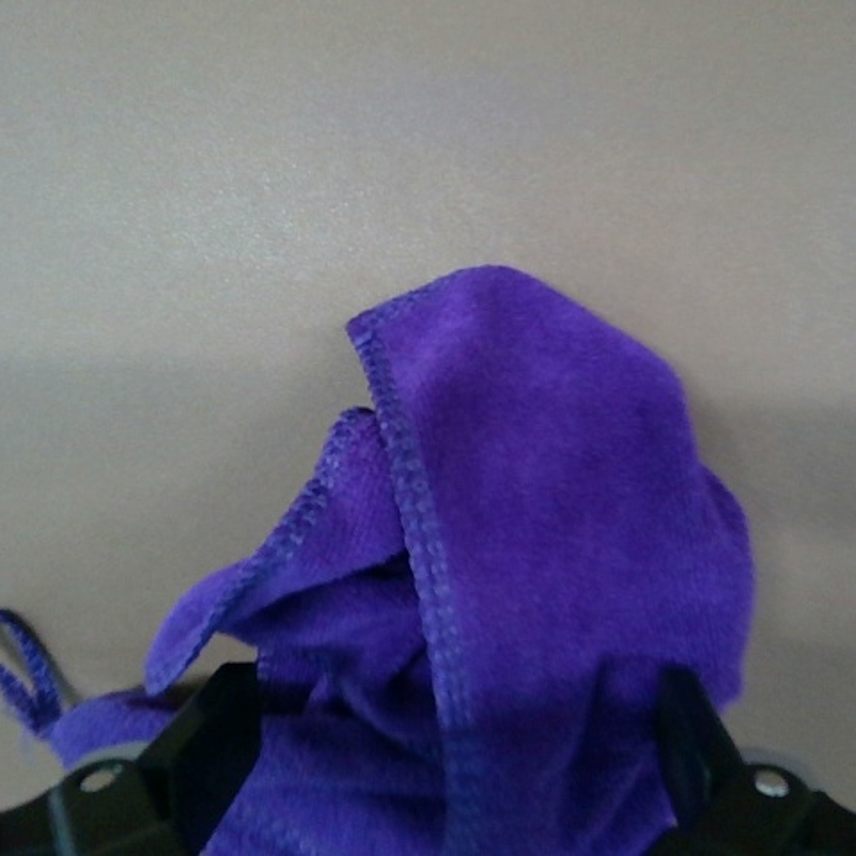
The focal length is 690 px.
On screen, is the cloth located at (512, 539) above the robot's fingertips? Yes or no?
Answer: yes
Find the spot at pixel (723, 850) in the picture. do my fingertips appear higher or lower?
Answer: higher
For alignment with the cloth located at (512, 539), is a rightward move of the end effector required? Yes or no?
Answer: yes
